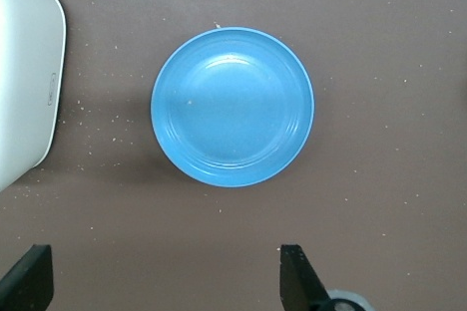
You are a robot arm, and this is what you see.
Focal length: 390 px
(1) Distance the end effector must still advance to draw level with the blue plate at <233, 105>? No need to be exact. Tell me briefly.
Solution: 330 mm more.
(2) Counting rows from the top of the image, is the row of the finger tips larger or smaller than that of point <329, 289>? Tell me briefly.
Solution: The row number is smaller for the finger tips.
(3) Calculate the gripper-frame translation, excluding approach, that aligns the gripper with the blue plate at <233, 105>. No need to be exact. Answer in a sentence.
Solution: The offset is 63 mm to the right and 36 mm up.
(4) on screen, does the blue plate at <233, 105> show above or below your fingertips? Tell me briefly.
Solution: The blue plate at <233, 105> appears above the fingertips in the image.
